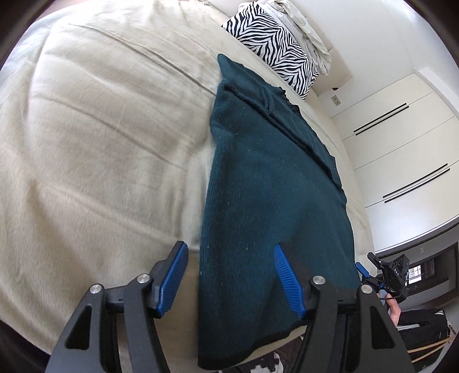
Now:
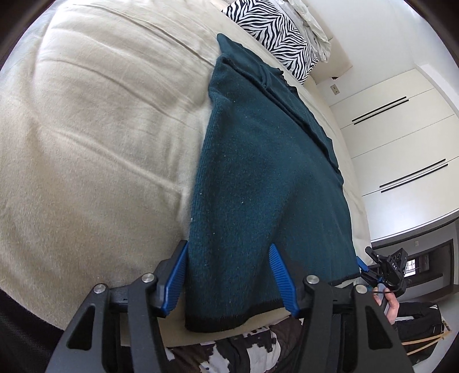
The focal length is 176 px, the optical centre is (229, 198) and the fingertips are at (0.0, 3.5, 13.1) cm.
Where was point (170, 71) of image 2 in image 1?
[169, 108]
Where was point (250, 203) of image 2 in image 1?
[254, 248]
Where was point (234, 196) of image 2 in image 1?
[239, 243]
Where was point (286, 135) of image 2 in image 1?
[289, 164]
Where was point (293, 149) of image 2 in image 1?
[296, 179]
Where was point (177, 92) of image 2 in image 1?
[177, 132]
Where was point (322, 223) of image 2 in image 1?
[324, 252]
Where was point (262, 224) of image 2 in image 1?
[266, 269]
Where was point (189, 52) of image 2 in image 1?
[189, 81]
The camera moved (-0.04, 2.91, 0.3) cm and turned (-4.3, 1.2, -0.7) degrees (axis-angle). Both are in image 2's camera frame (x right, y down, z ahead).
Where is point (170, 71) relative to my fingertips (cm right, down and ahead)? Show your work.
In image 1: (169, 108)
Lens distortion: too large to triangulate
Estimated depth ~ 13.8 cm
Right of the camera ~ -6.0 cm
Down from the camera ~ -12.9 cm
From the fingertips = (right, down, depth) - fingertips = (-6.0, -12.9, 13.8) - (0.0, 3.5, 13.1) = (-6.0, -16.4, 0.7) cm
Between the fingers? no
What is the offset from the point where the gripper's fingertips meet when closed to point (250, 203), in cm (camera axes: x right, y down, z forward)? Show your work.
In image 1: (254, 248)
Lens distortion: small
Corrected for the turn = (254, 248) rotated by (4.3, -1.2, 0.7) degrees = (249, 234)
Disparity in y = 234 - 203 = 31 px
Pixels from centre = 234 - 198 = 36 px
Depth = (focal length * move down - pixels from centre * move ahead) / disparity = (176 * 2.91 - 36 * 0.3) / 31 = (512.16 - 10.8) / 31 = 501.36 / 31 = 16.2 cm
Right of the camera = (x - centre x) * depth / focal length = (250 - 229) * 16.2 / 176 = 1.9 cm
Down from the camera = (y - centre y) * depth / focal length = (203 - 198) * 16.2 / 176 = 0.5 cm
From the fingertips = (right, down, depth) - fingertips = (1.9, 0.5, 16.2) - (0.0, 3.5, 13.1) = (1.9, -3.0, 3.1) cm
Between the fingers? no
